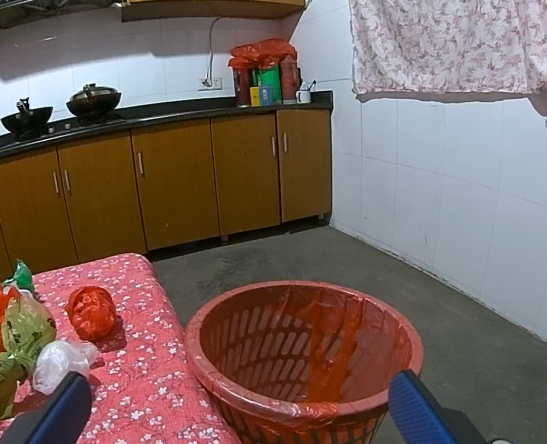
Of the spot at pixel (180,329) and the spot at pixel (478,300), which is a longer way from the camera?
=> It would be the spot at pixel (478,300).
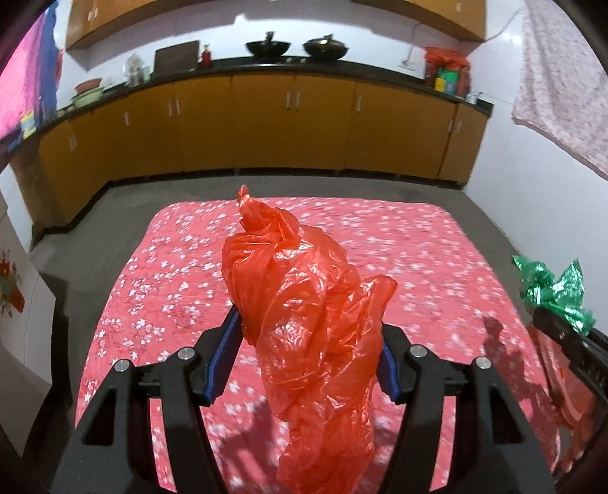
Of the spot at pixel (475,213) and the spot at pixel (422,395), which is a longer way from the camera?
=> It would be the spot at pixel (475,213).
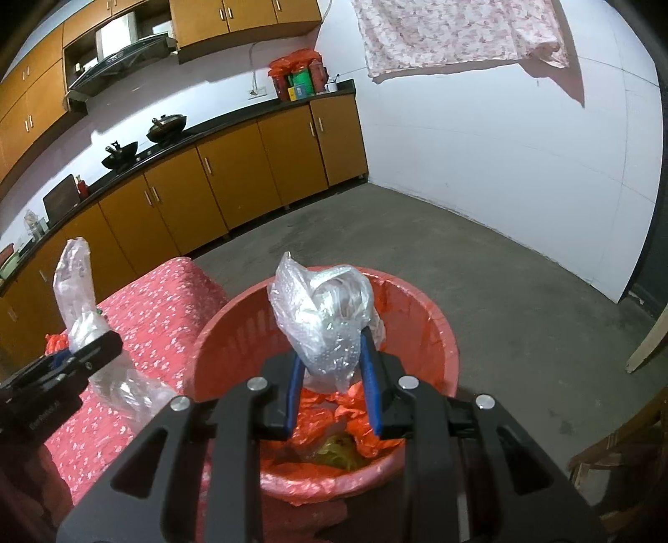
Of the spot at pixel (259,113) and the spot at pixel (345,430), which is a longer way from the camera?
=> It would be the spot at pixel (259,113).
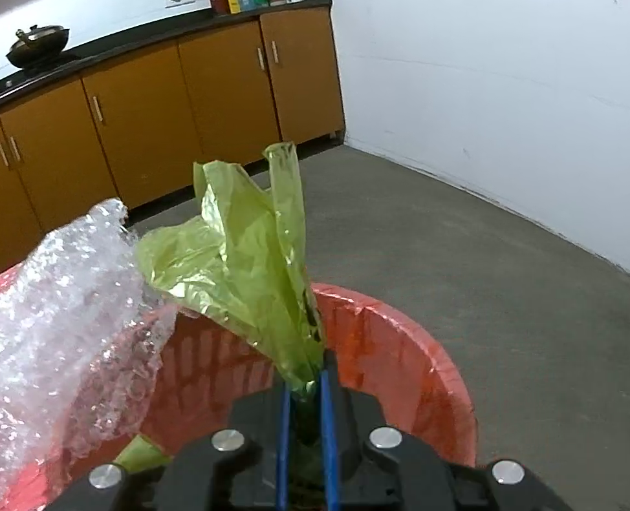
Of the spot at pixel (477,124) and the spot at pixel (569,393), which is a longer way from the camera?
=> It would be the spot at pixel (477,124).
